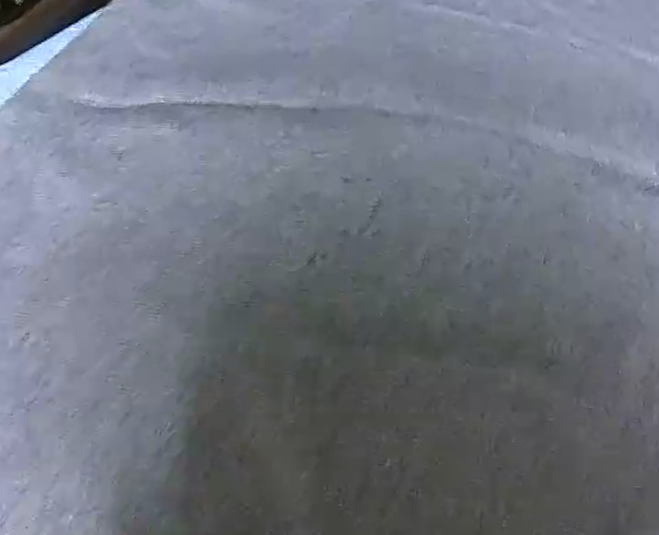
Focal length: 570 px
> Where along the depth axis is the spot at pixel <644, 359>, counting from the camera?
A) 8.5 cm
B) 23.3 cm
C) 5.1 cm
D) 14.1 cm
D
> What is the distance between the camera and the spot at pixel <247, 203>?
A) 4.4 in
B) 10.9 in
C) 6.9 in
C
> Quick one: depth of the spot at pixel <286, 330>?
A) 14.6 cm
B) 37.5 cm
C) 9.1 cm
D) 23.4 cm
A
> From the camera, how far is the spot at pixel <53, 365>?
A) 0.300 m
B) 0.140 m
B
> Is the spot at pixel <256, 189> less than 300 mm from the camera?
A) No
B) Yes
B
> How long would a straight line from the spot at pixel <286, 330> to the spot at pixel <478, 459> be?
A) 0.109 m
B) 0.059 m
B
